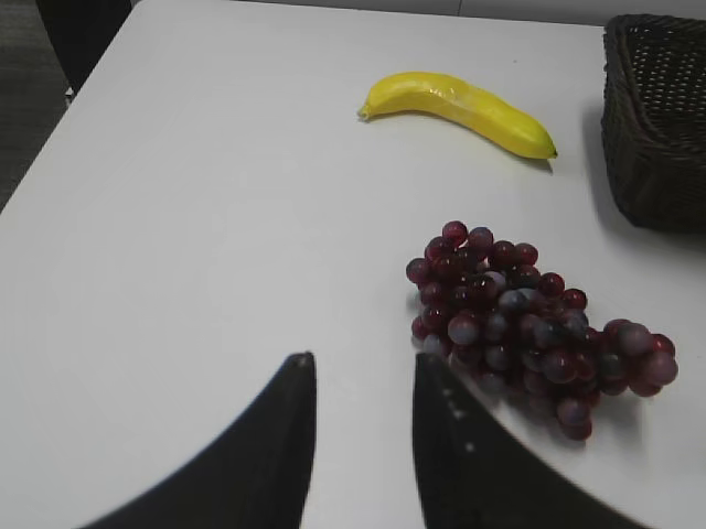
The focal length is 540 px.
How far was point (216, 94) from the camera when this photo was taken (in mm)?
527

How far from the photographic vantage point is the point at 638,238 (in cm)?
41.3

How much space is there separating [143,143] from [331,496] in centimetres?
33.9

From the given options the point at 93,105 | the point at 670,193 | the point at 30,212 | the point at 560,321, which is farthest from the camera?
the point at 93,105

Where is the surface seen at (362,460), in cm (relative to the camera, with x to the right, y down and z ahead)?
(0.5, 12.5, 31.8)

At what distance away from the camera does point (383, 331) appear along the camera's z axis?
36.6 centimetres

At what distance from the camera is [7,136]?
5.264ft

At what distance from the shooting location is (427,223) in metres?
0.42

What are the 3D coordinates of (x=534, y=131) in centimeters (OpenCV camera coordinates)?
(14.9, -9.4, 44.7)

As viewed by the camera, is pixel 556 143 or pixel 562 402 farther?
pixel 556 143

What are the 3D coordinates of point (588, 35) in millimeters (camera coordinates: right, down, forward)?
(256, -230, 597)

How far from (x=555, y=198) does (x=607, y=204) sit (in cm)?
3.9

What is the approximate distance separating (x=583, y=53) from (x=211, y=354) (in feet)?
1.59

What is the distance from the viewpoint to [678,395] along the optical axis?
13.26 inches

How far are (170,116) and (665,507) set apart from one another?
0.48 metres

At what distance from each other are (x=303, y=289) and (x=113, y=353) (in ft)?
0.43

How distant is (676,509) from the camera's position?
0.973 ft

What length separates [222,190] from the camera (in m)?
0.45

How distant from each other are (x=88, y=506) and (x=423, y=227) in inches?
11.16

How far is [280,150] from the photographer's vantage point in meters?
0.48

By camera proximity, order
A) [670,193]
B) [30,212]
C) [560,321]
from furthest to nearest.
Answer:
1. [30,212]
2. [670,193]
3. [560,321]

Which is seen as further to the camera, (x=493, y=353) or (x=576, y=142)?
(x=576, y=142)

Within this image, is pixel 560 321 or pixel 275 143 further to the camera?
pixel 275 143
